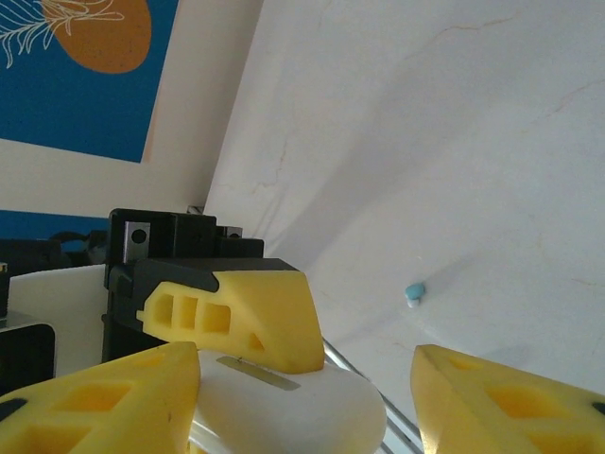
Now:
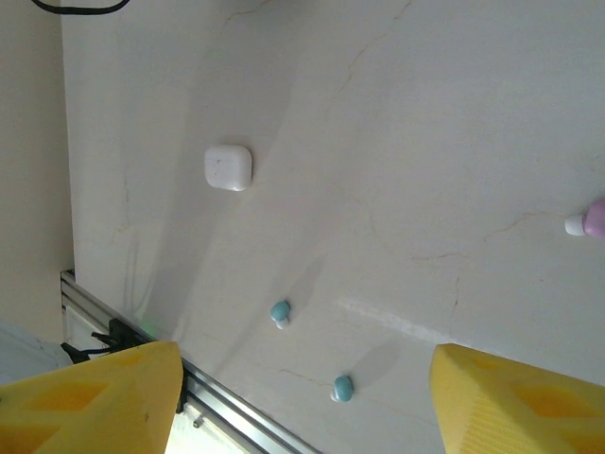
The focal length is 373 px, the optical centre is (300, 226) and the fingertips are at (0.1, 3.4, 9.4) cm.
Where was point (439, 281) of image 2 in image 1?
[595, 306]
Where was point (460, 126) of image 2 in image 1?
out of view
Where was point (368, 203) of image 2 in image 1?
[541, 221]
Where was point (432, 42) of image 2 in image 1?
out of view
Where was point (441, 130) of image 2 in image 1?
out of view
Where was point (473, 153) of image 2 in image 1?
out of view
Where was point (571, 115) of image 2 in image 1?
out of view
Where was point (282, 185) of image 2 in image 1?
[452, 186]
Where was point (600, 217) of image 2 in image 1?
out of view
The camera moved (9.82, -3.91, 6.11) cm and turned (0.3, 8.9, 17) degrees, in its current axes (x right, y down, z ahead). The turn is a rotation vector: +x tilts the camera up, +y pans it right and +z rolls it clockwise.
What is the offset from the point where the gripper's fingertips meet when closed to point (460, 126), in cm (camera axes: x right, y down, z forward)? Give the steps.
In image 1: out of view, so can't triangulate
Depth by eye ≈ 24.8 cm
Right of the camera ≈ 10.8 cm
Down from the camera ≈ -6.8 cm
From the fingertips = (right, down, depth) - fingertips = (10.8, -6.8, 24.8) - (0.1, 3.4, 9.4) = (10.7, -10.2, 15.4) cm
Is that point where the fingertips would close? no
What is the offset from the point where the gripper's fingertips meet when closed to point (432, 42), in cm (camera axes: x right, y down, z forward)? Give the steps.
In image 1: out of view, so can't triangulate
Depth by eye ≈ 25.2 cm
Right of the camera ≈ 9.0 cm
Down from the camera ≈ -12.6 cm
From the fingertips = (right, down, depth) - fingertips = (9.0, -12.6, 25.2) - (0.1, 3.4, 9.4) = (8.9, -16.0, 15.8) cm
Is that point where the fingertips would close? no
